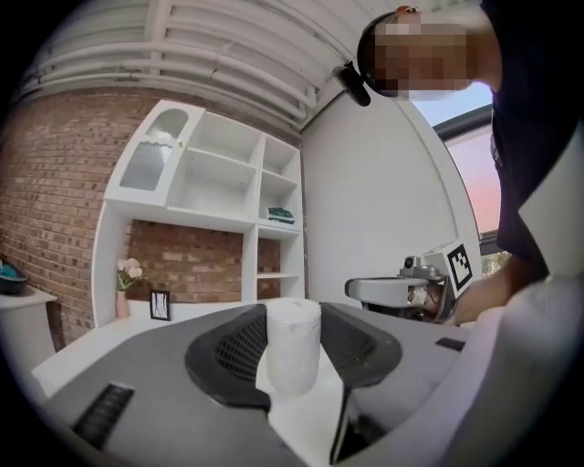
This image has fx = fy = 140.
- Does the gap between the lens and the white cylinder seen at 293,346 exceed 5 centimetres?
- yes
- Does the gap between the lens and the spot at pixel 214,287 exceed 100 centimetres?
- no
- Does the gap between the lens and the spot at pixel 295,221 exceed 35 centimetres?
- yes
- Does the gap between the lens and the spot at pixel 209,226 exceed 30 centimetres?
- yes
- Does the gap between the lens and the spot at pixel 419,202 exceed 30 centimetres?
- yes
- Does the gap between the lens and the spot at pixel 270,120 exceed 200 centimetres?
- no
